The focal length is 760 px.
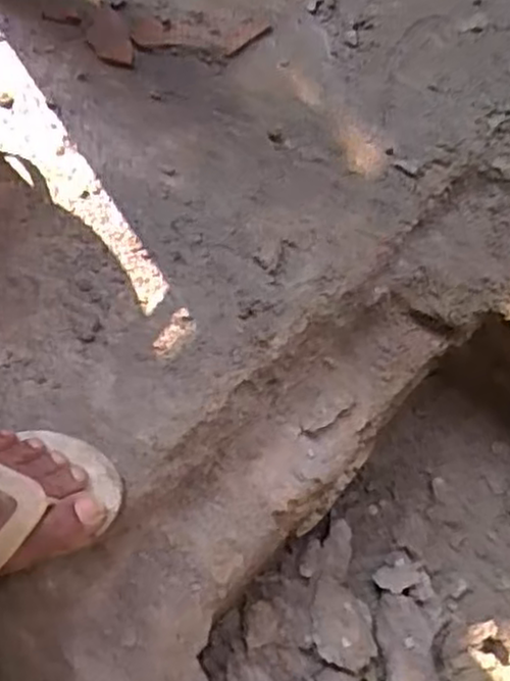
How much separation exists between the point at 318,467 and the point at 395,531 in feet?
0.606

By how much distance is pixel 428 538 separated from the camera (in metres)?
0.763

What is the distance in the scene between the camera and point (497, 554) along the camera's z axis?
0.765 metres

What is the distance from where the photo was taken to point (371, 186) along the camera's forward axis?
66.7cm

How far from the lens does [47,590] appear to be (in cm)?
54.0

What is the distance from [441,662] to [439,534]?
4.66 inches

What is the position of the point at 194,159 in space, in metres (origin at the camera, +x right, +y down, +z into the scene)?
(-0.055, -0.164, 0.687)

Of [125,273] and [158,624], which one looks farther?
[125,273]

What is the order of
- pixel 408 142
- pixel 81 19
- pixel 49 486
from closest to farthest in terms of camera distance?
pixel 49 486 < pixel 408 142 < pixel 81 19

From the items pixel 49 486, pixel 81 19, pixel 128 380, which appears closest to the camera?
pixel 49 486

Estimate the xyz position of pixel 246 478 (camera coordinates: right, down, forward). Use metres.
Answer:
(-0.007, 0.111, 0.620)

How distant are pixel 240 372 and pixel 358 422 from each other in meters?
0.121

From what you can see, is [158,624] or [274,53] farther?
[274,53]

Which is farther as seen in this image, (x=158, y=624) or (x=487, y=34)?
(x=487, y=34)

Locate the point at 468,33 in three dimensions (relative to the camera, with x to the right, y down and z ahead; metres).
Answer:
(0.211, -0.303, 0.746)

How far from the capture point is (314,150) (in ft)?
2.266

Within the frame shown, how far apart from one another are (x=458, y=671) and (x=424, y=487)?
6.91 inches

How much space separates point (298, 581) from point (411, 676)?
0.414 feet

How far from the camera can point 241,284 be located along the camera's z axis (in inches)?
24.62

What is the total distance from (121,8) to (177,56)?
93 millimetres

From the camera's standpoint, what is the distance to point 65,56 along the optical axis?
2.424ft

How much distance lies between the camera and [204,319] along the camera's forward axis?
61.1cm

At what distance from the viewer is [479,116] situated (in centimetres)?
69.2
